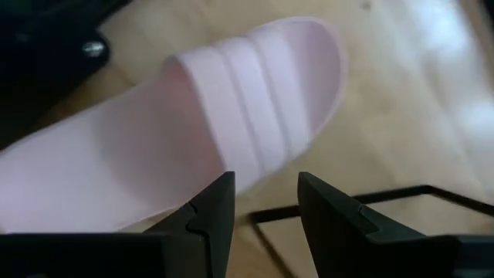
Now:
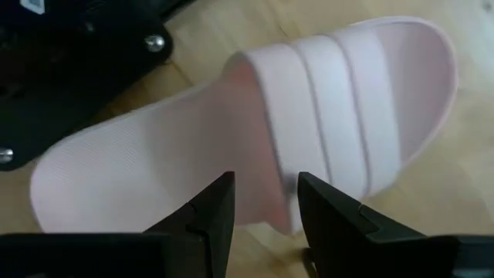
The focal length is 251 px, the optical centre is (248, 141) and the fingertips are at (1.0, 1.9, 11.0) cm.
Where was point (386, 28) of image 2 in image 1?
[290, 27]
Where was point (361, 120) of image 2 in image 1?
[278, 108]
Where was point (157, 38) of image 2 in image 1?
[94, 45]
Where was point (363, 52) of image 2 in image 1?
[273, 48]
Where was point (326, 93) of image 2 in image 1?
[248, 85]
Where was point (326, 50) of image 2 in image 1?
[244, 50]
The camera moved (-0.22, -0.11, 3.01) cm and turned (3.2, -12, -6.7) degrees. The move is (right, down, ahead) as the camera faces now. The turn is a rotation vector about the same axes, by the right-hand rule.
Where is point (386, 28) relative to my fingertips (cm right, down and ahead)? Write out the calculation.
Same point in image 1: (290, 27)
Lens distortion: small
Corrected for the turn = (290, 27) rotated by (-3.2, 12, 6.7) degrees = (358, 46)
Parallax in x = 358 - 386 = -28 px
Pixels from centre = 358 - 248 = 110 px
Depth = (focal length · move right - pixels from centre · move ahead) / parallax = (251 · (-0.22) - 110 · 3.01) / (-28) = (-55.22 - 331.1) / (-28) = -386.32 / (-28) = 13.8 cm
Right of the camera = (x - centre x) · depth / focal length = (386 - 248) · 13.8 / 251 = 7.6 cm
Down from the camera = (y - centre y) · depth / focal length = (28 - 141) · 13.8 / 251 = -6.2 cm
From the fingertips = (right, down, depth) - fingertips = (7.6, -6.2, 13.8) - (1.0, 1.9, 11.0) = (6.6, -8.1, 2.8) cm
Is that point where the fingertips would close? no
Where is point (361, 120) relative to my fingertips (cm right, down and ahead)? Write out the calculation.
Same point in image 1: (278, 108)
Lens distortion: small
Corrected for the turn = (278, 108) rotated by (-3.2, 12, 6.7) degrees = (336, 128)
Parallax in x = 336 - 361 = -25 px
Pixels from centre = 336 - 248 = 88 px
Depth = (focal length · move right - pixels from centre · move ahead) / parallax = (251 · (-0.22) - 88 · 3.01) / (-25) = (-55.22 - 264.88) / (-25) = -320.1 / (-25) = 12.8 cm
Right of the camera = (x - centre x) · depth / focal length = (361 - 248) · 12.8 / 251 = 5.8 cm
Down from the camera = (y - centre y) · depth / focal length = (120 - 141) · 12.8 / 251 = -1.1 cm
From the fingertips = (right, down, depth) - fingertips = (5.8, -1.1, 12.8) - (1.0, 1.9, 11.0) = (4.8, -3.0, 1.8) cm
Is that point where the fingertips would close? no
